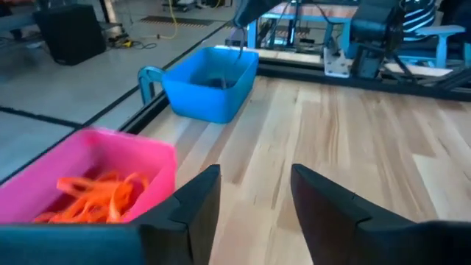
The teal basket at (203, 101) doesn't move. Which way, right or left, does the pink basket at (98, 151) need to travel in the image to reach it?
=> right
To reach the teal basket at (203, 101) in this image, which way should the pink basket at (98, 151) go vertically?
=> up
